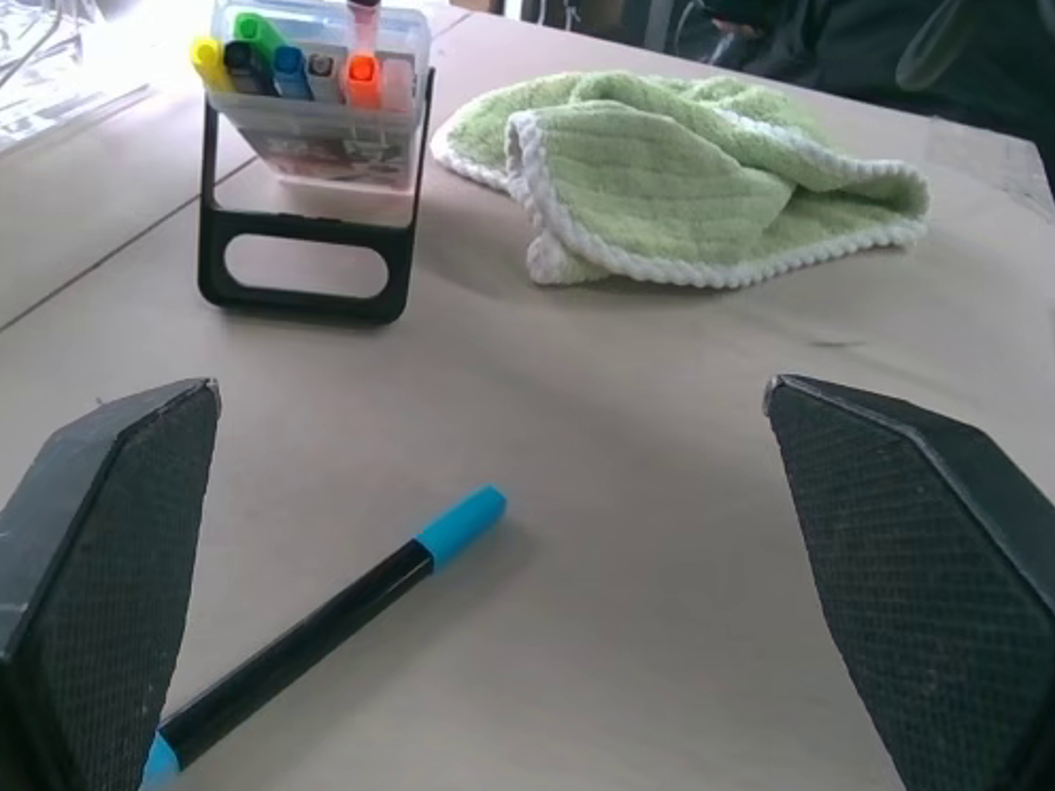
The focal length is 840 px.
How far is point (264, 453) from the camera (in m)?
0.26
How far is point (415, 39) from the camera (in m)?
0.27
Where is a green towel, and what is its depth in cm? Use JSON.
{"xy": [709, 183], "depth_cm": 35.2}
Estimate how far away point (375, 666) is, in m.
0.20
